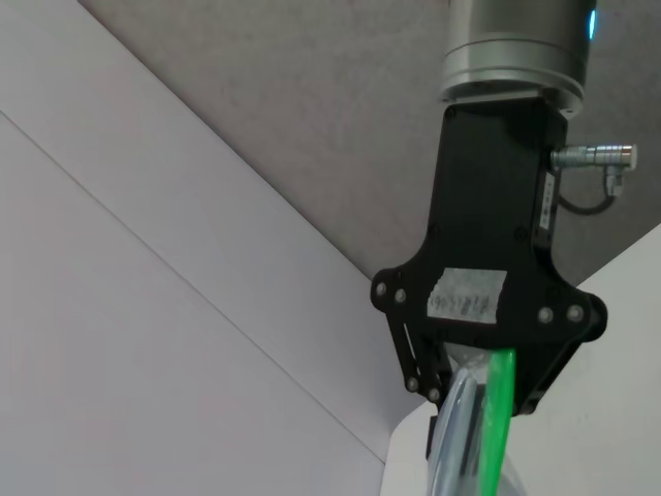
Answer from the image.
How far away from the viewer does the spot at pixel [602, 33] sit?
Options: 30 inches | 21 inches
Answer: 30 inches
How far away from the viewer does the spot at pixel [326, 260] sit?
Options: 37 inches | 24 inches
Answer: 37 inches
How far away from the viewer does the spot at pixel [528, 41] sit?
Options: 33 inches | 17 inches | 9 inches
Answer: 9 inches
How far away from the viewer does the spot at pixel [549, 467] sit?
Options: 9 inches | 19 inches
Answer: 19 inches
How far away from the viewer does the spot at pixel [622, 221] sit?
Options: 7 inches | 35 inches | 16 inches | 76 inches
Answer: 35 inches
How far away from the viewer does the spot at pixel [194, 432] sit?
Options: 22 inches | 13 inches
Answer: 22 inches
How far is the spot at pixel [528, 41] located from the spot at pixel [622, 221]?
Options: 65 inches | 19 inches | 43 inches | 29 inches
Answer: 29 inches
